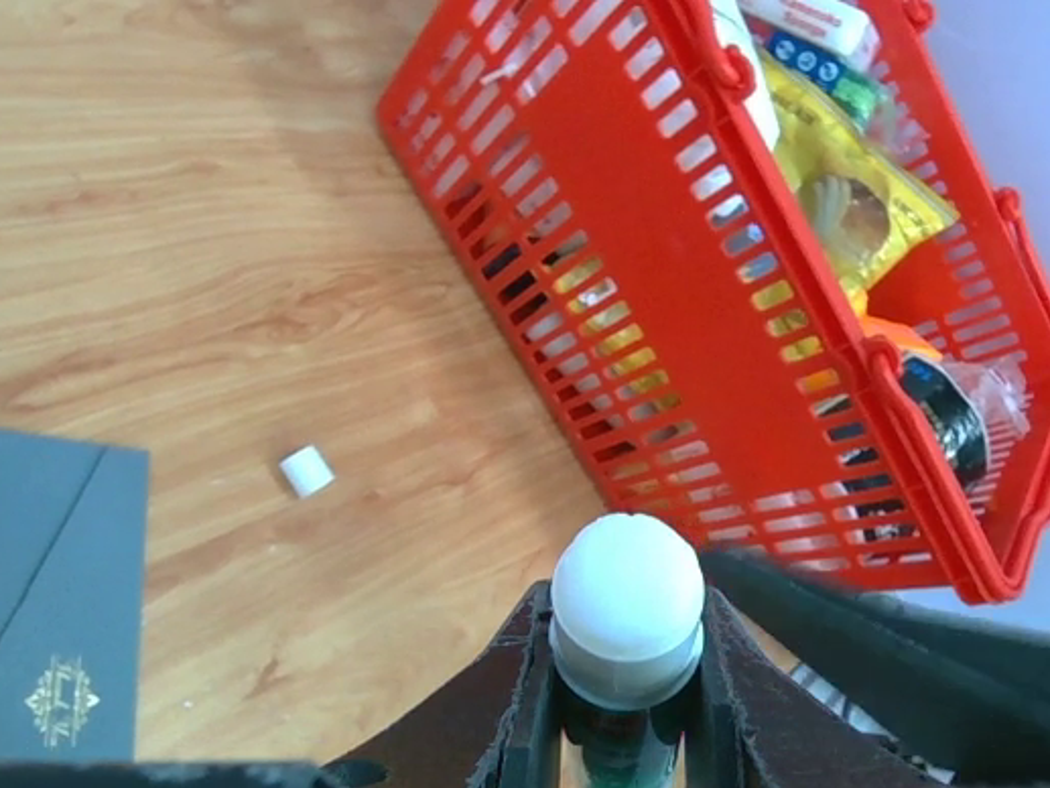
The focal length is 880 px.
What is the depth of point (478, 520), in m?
0.524
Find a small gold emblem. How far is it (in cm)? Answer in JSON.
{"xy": [59, 701], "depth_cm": 34.7}
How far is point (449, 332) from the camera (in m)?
0.546
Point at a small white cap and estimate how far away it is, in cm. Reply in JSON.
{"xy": [628, 577], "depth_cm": 9.7}
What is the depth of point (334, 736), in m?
0.426
